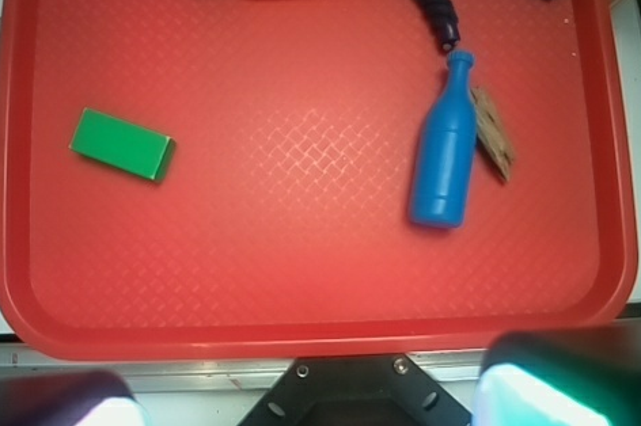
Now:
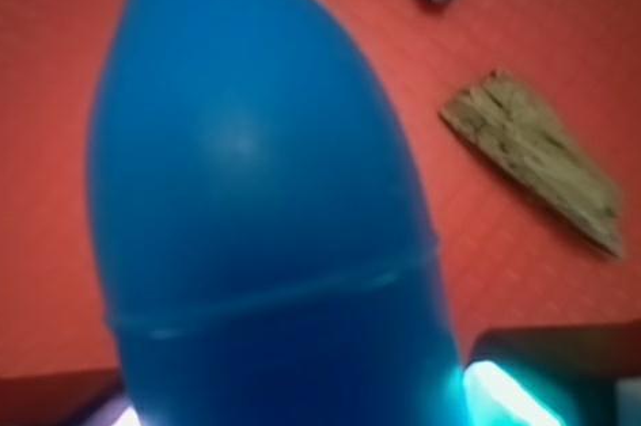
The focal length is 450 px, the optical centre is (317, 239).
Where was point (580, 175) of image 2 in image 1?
[502, 131]
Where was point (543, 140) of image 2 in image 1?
[486, 114]
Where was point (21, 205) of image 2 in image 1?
[247, 118]
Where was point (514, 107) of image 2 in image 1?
[474, 99]
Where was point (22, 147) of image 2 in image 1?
[252, 92]
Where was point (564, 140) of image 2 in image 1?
[495, 115]
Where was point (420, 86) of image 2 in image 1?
[434, 87]
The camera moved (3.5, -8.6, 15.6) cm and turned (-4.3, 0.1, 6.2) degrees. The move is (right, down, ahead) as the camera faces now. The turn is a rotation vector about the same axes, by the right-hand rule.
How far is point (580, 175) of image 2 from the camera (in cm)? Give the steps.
In image 1: (502, 131)
Lens distortion: too large to triangulate
Depth by eye ≈ 12.6 cm
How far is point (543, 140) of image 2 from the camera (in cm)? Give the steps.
In image 1: (486, 114)
Lens distortion: small
With the camera's turn undone = (486, 114) rotated by (4.3, -0.1, -6.2) degrees = (473, 59)
Shift in y = 59 − 140 = -81 px
Pixels from centre = 59 − 239 = -180 px
Depth = (focal length × move down − pixels from centre × move ahead) / shift = (450 × (-8.6) − (-180) × 15.6) / (-81) = (-3870 − (-2808)) / (-81) = -1062 / (-81) = 13.1 cm
